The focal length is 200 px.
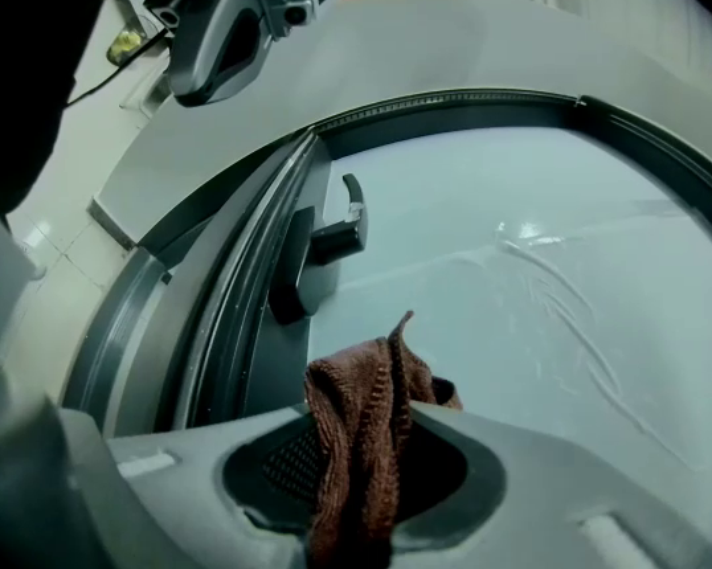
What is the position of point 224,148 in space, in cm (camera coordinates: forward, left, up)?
(46.9, 38.3, 39.7)

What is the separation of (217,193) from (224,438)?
70.7cm

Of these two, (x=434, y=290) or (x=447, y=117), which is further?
(x=447, y=117)

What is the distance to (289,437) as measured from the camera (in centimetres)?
6.1

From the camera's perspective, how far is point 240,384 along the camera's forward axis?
8.2cm

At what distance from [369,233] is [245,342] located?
0.17 metres

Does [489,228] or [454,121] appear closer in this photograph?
[489,228]

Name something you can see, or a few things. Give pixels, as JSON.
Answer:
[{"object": "brown cloth", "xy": [360, 442]}]

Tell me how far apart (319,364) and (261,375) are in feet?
0.12

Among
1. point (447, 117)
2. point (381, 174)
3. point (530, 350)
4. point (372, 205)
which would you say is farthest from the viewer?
point (447, 117)

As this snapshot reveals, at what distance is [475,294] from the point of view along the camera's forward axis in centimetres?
13.6

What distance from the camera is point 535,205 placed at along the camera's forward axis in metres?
0.17

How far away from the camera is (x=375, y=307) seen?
0.516 ft

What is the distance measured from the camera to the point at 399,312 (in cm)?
14.7

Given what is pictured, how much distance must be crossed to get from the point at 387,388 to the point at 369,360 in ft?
0.05

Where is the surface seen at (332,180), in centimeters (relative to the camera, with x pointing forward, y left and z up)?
(35.9, 4.5, 19.7)

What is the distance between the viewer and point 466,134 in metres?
0.36

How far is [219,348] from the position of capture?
0.09 metres
